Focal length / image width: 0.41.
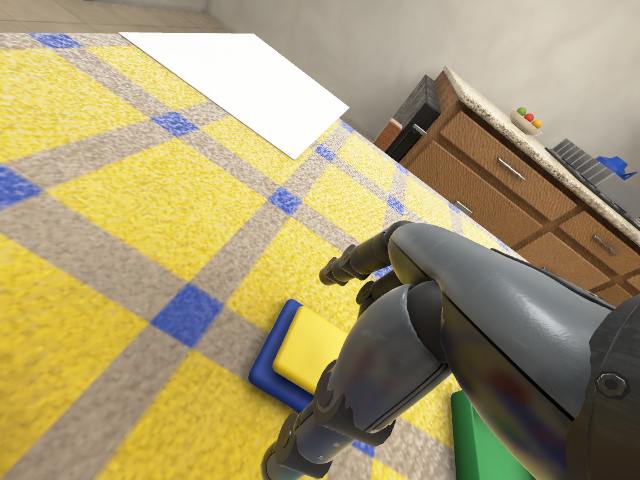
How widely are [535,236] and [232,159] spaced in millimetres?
1781

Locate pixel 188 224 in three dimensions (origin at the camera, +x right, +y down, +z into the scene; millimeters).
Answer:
(-122, -14, 257)

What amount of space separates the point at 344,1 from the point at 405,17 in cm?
55.5

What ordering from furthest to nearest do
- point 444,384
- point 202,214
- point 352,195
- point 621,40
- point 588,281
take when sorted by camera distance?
point 621,40, point 588,281, point 352,195, point 444,384, point 202,214

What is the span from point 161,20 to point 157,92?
2.65m

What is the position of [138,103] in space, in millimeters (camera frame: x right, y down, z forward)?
(-213, -160, 324)

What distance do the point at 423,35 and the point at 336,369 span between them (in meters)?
3.08

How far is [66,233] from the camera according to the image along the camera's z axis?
0.20 m

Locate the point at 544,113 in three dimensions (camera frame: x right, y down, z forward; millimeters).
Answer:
(2009, -1132, 2474)

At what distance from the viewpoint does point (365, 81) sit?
2739 mm

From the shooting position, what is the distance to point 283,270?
28.1 cm

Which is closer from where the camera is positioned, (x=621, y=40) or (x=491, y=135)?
(x=491, y=135)

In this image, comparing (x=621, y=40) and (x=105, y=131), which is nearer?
(x=105, y=131)

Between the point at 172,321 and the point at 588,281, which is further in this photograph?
the point at 588,281

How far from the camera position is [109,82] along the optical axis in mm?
320

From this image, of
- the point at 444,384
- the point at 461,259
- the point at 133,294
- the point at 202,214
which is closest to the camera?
the point at 461,259

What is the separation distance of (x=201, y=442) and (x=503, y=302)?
18.9 centimetres

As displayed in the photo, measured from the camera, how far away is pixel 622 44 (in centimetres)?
210.2

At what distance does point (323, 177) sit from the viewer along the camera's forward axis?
43.9 cm

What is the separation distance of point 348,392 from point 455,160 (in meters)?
1.57

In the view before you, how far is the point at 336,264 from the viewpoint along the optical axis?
0.18 meters

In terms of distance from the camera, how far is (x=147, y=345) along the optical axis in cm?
18.3

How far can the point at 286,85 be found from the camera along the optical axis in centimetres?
59.3
